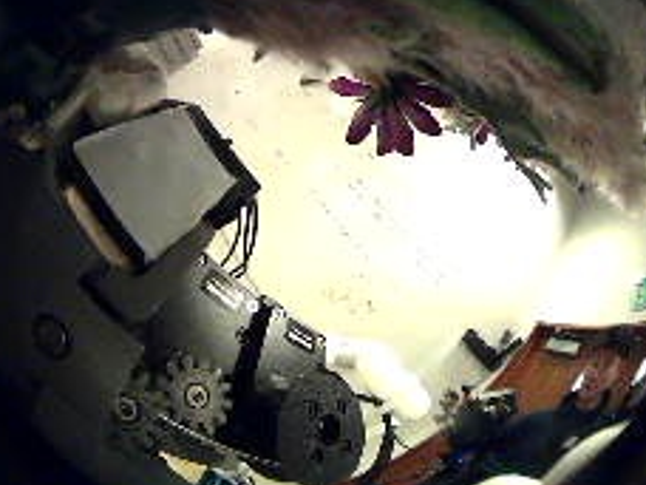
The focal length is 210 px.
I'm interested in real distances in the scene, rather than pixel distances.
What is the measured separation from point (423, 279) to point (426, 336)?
347 millimetres

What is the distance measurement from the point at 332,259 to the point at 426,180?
29.76 inches

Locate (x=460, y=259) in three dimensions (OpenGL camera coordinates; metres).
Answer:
(0.824, -0.153, -1.205)

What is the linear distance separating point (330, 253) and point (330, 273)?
0.109 metres

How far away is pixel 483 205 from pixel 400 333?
955 millimetres

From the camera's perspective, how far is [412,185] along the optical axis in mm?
1232

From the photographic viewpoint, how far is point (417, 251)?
1.213 metres

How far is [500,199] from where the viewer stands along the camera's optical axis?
47.86 inches

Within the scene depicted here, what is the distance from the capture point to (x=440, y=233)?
121.3 cm

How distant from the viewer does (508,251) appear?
1.201 metres

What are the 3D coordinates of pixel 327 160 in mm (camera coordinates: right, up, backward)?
(25, 499, -1256)

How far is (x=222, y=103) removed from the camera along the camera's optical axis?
4.357ft

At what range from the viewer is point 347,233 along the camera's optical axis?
1231 mm

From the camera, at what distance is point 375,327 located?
1213 mm

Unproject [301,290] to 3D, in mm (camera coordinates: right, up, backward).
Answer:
(-116, -271, -1234)

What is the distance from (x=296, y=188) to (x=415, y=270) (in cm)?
84.5

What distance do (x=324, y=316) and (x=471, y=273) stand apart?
0.909 meters

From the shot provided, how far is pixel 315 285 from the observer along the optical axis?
1230mm
